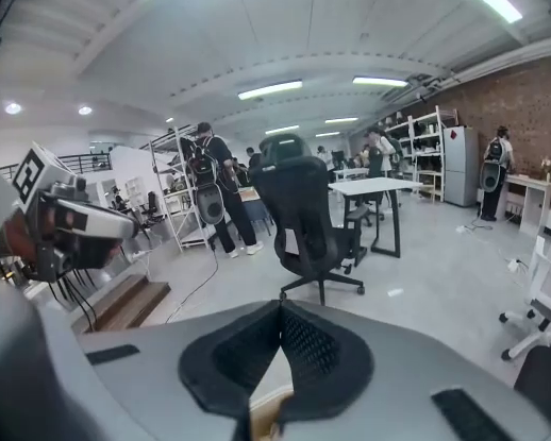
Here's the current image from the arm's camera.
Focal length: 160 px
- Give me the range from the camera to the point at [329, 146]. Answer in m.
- Approximately 5.29 metres
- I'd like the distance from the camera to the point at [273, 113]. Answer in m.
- Approximately 4.35 metres
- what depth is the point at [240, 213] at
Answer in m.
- Approximately 2.02 metres
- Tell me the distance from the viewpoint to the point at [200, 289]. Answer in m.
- Approximately 1.57 metres
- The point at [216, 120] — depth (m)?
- Approximately 4.06 metres
